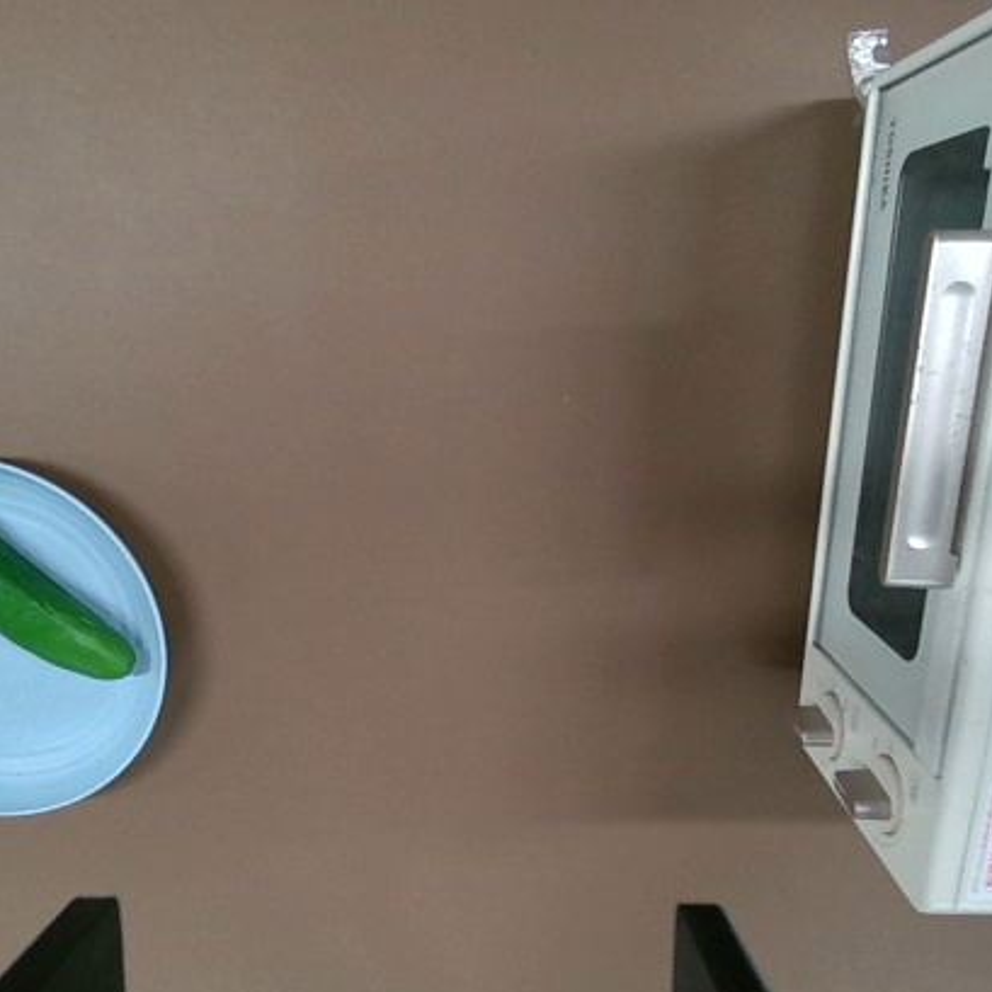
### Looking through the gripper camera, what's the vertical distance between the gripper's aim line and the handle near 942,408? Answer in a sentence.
Measured in the wrist cam image, the handle near 942,408's vertical distance from the end effector's aim line is 0.093 metres up.

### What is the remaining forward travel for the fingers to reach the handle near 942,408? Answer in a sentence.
In the pointing direction, the distance still to close between the jaws and the handle near 942,408 is 0.206 metres.

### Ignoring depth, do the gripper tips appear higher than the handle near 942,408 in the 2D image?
No.

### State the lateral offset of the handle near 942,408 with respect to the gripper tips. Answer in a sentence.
The left-right offset of the handle near 942,408 with respect to the end effector is 0.183 metres right.

